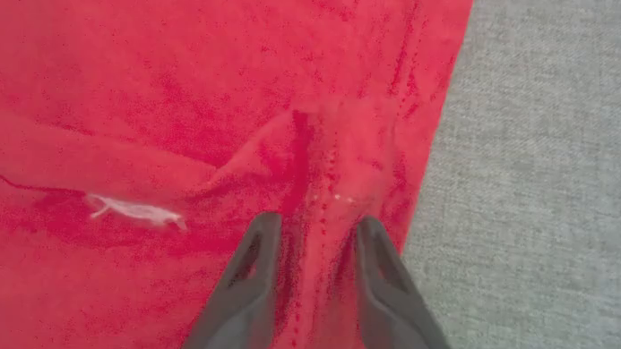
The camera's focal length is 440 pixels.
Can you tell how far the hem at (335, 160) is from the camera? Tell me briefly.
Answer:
About 11.4 cm from the camera.
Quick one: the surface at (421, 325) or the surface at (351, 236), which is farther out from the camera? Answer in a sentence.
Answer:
The surface at (351, 236), it's more distant.
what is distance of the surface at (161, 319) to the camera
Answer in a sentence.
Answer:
It's about 11.3 cm away.
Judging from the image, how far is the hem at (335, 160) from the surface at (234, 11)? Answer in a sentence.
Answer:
I get 6.9 cm.
